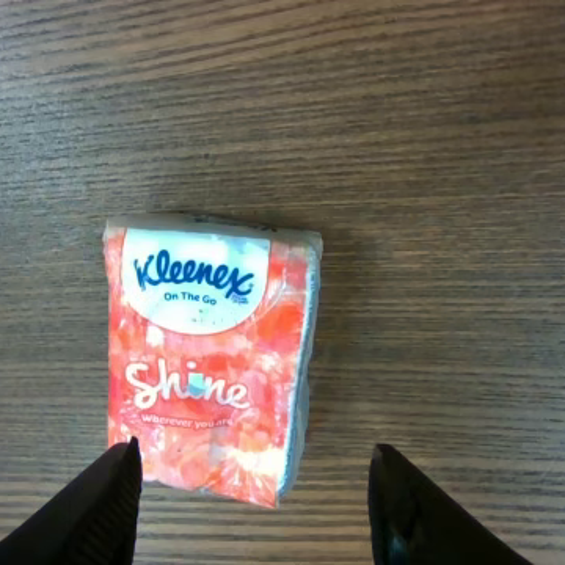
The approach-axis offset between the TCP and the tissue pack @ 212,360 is 3.7 cm.
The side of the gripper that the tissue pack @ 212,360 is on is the left.
